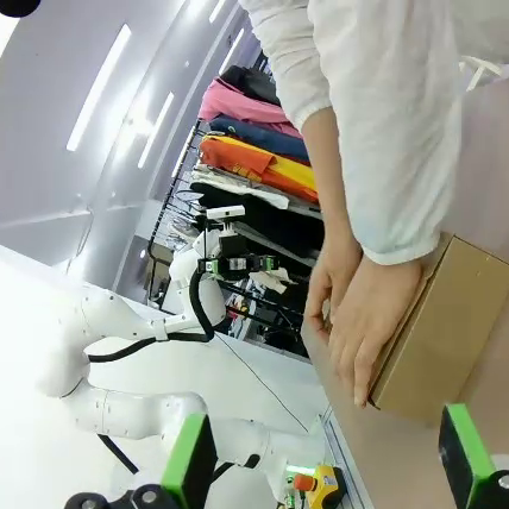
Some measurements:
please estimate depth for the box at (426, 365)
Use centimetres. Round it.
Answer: 41 centimetres.
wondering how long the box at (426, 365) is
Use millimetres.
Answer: 178 millimetres.
